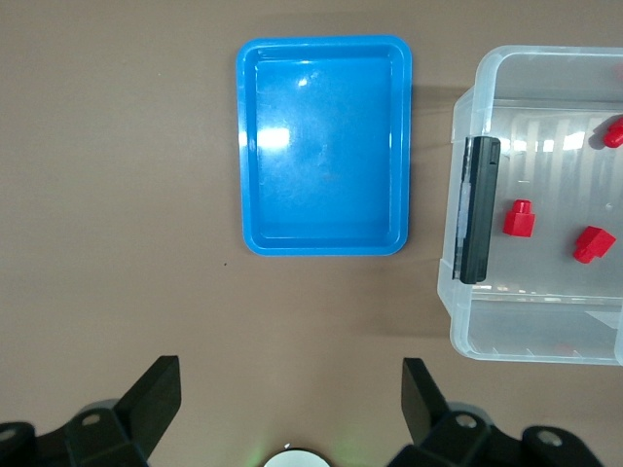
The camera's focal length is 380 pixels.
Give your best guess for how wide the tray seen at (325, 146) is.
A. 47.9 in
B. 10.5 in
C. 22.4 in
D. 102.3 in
B
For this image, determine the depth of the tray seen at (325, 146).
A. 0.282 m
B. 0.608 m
B
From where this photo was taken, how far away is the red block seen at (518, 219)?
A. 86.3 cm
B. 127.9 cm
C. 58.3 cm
C
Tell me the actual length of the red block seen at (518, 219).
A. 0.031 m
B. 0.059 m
B
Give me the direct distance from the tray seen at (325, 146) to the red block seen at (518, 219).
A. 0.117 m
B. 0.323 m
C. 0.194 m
B
